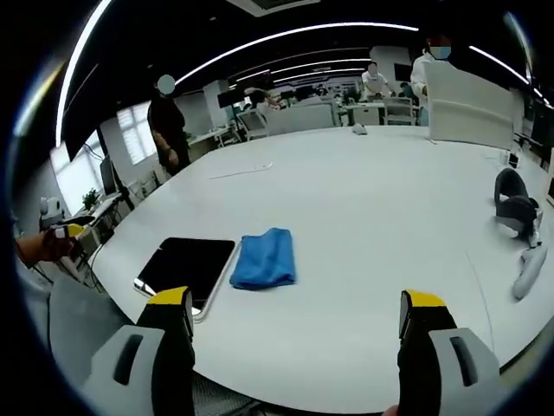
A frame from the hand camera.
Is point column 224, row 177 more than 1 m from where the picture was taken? no
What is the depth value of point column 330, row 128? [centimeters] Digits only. 103.3
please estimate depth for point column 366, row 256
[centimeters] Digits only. 24.1
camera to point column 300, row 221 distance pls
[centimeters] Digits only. 34.1
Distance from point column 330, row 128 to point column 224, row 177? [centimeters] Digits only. 73.4
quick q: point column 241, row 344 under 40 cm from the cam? yes
